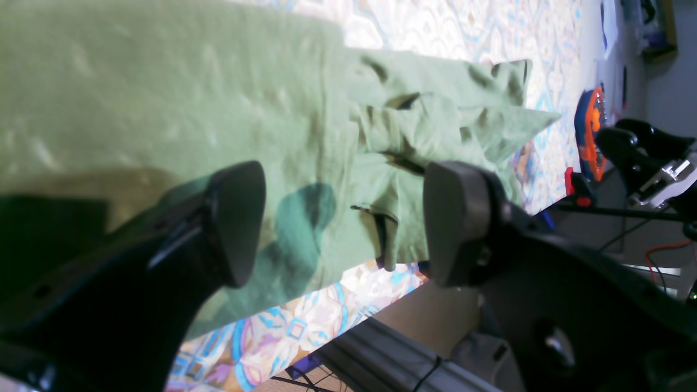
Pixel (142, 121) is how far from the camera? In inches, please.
about 4.4 in
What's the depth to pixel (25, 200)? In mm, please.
about 95 mm
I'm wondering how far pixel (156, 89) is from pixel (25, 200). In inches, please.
about 2.2 in
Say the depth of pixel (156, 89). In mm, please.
about 115 mm
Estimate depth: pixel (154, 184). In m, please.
about 0.120 m
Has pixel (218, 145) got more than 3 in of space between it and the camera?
yes
